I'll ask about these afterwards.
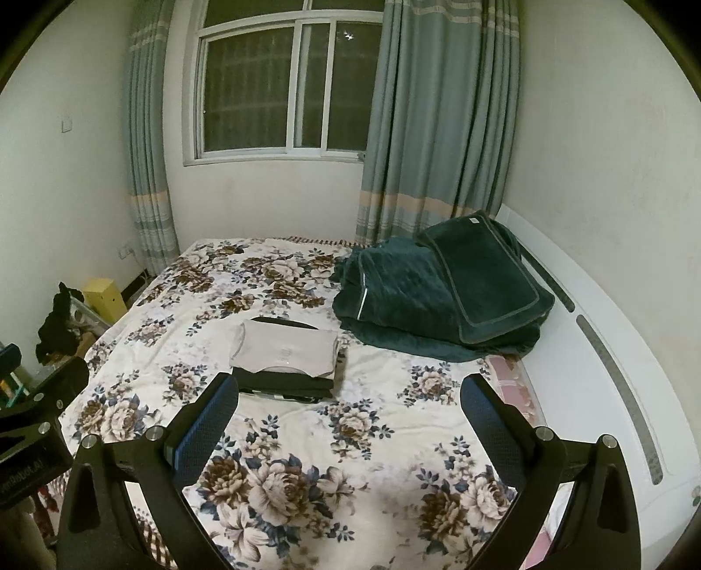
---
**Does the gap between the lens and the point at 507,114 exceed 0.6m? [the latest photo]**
Yes

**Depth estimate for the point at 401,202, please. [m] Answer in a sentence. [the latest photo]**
The estimated depth of the point at 401,202 from the camera is 1.52m.

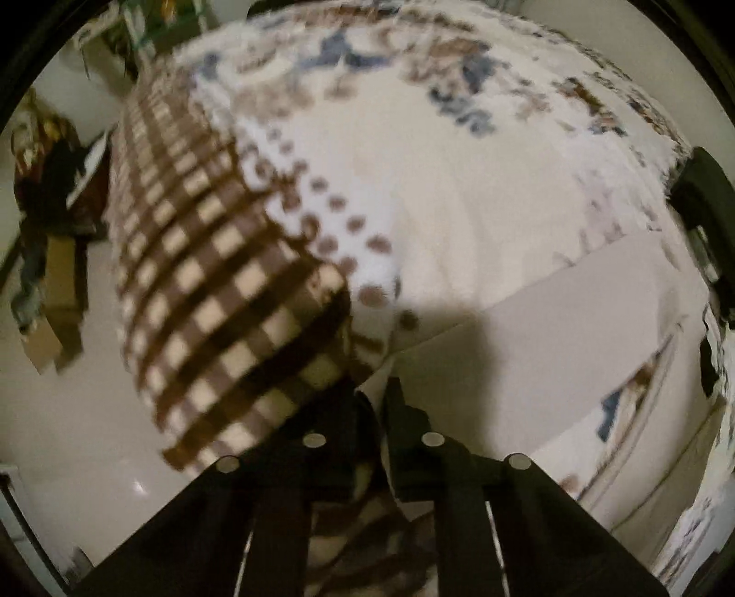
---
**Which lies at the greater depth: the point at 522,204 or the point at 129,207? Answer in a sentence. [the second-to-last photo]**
Between the point at 522,204 and the point at 129,207, the object deeper in the scene is the point at 129,207.

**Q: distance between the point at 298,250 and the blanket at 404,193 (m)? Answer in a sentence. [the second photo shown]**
Between the point at 298,250 and the blanket at 404,193, the distance is 0.08m.

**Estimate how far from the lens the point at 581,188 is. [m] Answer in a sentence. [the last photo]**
In camera coordinates, the point at 581,188 has a depth of 0.19m.

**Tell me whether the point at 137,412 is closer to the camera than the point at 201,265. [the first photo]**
Yes

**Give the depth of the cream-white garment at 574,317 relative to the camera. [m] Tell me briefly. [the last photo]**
The depth of the cream-white garment at 574,317 is 0.15m.

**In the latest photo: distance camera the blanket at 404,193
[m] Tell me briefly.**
The camera is separated from the blanket at 404,193 by 0.17m.

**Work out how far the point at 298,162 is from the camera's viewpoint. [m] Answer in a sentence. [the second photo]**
The z-distance from the camera to the point at 298,162 is 0.17m.

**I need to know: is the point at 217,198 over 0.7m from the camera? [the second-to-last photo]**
Yes

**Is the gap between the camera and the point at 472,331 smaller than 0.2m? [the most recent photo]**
Yes

